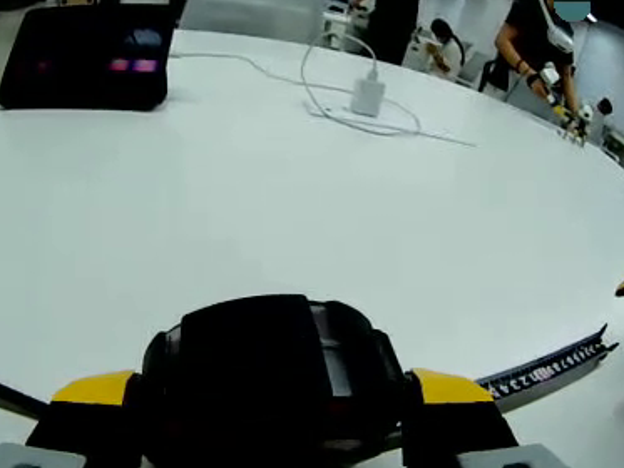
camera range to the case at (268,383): 3.1 inches.
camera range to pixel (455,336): 8.6 inches.
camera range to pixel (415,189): 14.6 inches.
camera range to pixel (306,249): 9.9 inches.
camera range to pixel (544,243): 14.1 inches.
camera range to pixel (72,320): 6.2 inches.
